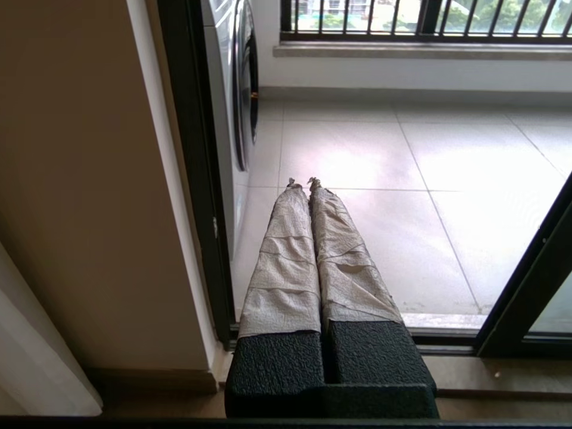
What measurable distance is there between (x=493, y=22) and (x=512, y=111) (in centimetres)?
46.3

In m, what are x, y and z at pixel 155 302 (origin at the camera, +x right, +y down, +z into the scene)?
(-0.211, 0.144, 0.623)

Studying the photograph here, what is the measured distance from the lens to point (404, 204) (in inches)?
56.41

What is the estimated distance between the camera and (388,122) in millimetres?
1844

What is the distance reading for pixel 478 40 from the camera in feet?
6.694

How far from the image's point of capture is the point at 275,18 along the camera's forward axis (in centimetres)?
180.0

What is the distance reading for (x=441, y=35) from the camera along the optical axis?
2.031 meters

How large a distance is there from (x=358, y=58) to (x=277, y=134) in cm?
60.4

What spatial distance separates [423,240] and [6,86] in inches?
47.42

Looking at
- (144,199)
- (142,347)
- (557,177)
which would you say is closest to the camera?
(144,199)

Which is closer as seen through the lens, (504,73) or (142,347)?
(142,347)

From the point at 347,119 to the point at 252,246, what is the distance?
0.910 m

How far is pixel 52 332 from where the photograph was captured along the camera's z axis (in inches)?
21.49

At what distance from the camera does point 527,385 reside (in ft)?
2.859

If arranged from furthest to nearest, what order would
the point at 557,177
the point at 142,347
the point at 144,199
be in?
the point at 557,177
the point at 142,347
the point at 144,199

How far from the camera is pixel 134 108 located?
402 mm

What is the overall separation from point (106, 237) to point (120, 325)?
0.211m

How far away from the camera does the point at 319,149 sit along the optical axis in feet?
5.474

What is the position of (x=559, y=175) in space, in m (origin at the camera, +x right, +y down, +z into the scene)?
(1.117, -0.159, 1.612)

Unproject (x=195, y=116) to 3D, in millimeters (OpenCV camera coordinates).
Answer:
(-118, -127, 502)

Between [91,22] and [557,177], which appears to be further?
[557,177]

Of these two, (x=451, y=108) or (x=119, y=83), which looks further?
(x=451, y=108)

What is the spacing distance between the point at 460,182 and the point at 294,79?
0.956 meters
